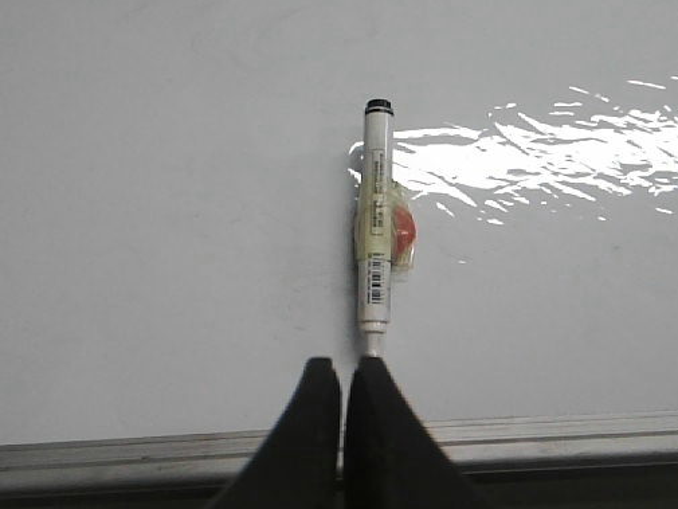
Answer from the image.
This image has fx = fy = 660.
Distance of the surface at [325, 474] relative to the surface at [478, 167]? Reply in plain English.
approx 11.4 inches
Based on this photo, what's the distance between the surface at [577, 402] and the surface at [477, 347]? Reply in plain English.
Somewhere around 2.0 inches.
Tell me: the surface at [577, 402] or the surface at [506, 86], which is nearer the camera? Reply in plain English.
Looks like the surface at [577, 402].
how far away is the surface at [477, 347] from the camera in this shot
Reply in plain English.
That's 12.4 inches.
checking depth order, the surface at [488, 141] or the surface at [325, 474] nearer the camera? Reply in plain English.
The nearer one is the surface at [325, 474].
Say the depth of the surface at [478, 167]. Reply in plain English.
13.7 inches or so.
